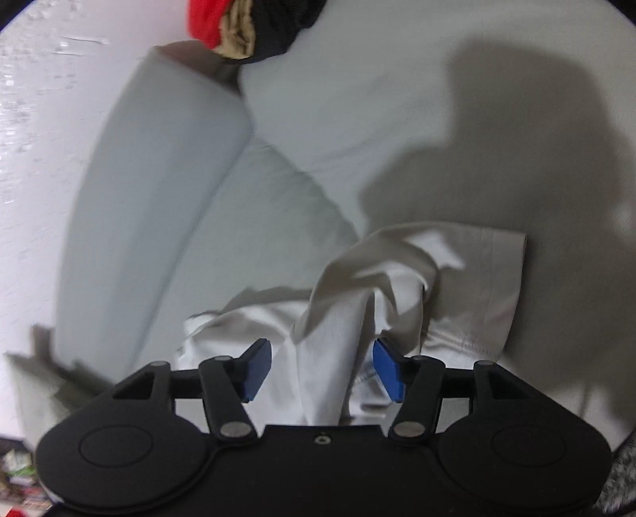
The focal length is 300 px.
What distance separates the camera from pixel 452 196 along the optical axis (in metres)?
0.16

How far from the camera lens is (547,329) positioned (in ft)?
0.39

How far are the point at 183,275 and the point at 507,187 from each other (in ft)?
1.68

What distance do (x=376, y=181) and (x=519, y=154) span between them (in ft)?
0.36

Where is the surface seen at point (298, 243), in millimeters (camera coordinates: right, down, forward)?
(-29, -37, 325)

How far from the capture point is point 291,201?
349 mm

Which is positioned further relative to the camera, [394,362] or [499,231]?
[499,231]

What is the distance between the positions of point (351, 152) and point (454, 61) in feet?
0.37

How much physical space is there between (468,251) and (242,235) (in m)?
0.33

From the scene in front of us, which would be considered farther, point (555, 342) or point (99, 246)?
point (99, 246)

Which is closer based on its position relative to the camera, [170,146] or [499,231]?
[499,231]

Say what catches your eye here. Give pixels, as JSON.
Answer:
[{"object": "white garment", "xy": [338, 317]}]

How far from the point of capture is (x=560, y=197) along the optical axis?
108mm

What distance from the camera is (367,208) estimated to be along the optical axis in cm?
22.5

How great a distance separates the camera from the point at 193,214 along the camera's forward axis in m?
0.49

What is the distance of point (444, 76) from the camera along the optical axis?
5.78 inches

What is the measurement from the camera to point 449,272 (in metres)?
0.14

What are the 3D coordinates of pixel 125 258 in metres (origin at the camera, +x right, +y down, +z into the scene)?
(-0.397, -0.036, 0.490)
